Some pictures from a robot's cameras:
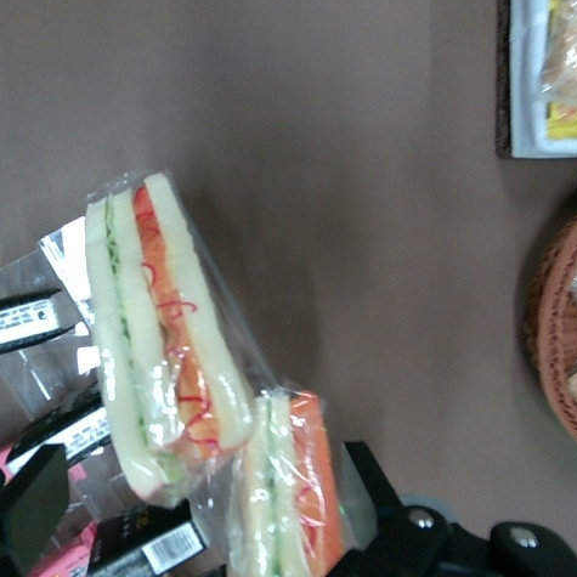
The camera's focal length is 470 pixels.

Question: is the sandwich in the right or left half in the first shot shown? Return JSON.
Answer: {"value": "left"}

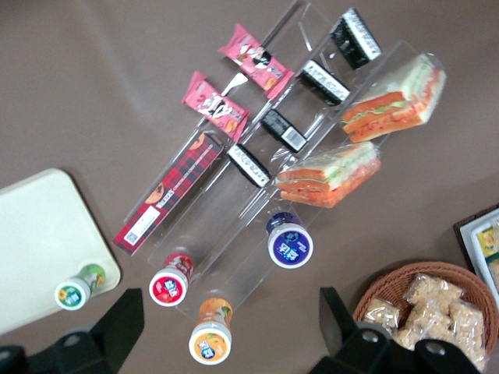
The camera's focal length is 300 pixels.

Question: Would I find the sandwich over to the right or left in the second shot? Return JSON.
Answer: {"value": "right"}

